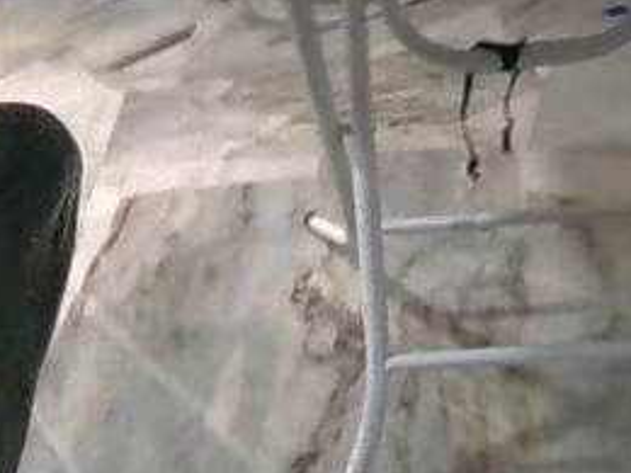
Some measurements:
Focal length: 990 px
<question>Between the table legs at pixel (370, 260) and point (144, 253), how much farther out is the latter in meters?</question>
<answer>~0.43 meters.</answer>
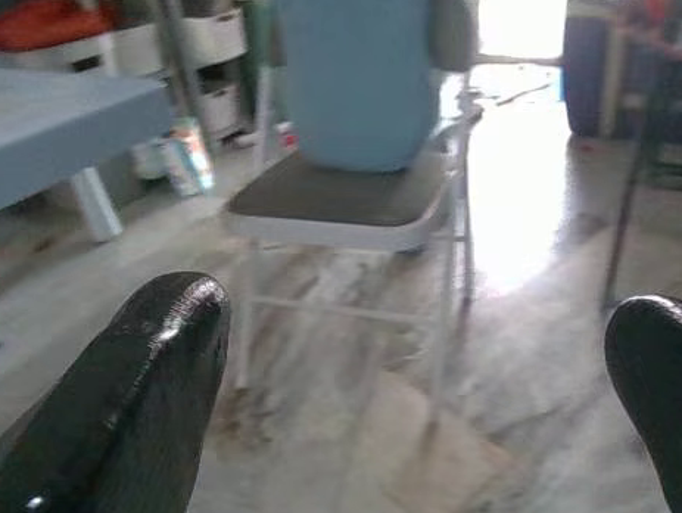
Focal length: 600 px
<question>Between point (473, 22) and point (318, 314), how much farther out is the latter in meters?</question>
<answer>~0.38 meters.</answer>
